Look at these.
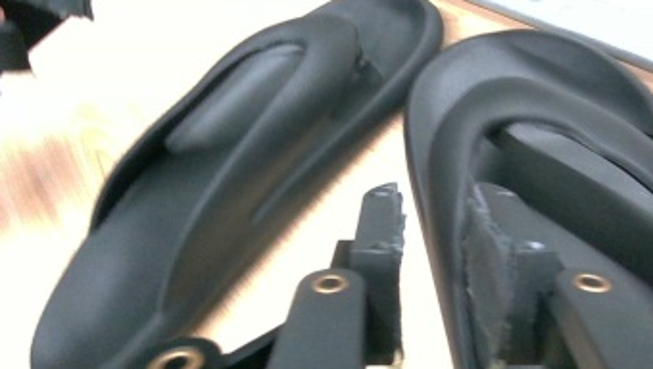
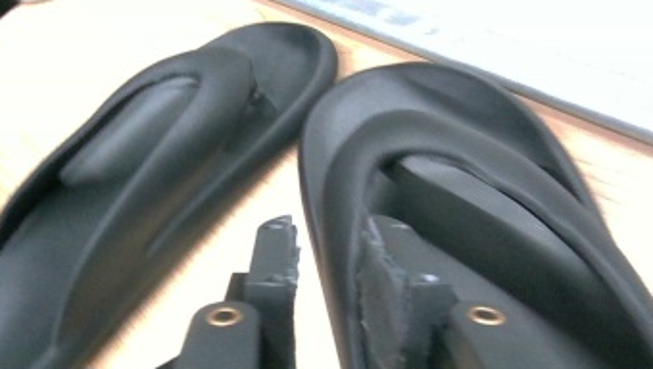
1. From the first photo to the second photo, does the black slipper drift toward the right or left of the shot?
left
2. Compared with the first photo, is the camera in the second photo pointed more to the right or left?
right
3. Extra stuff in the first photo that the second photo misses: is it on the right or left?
left
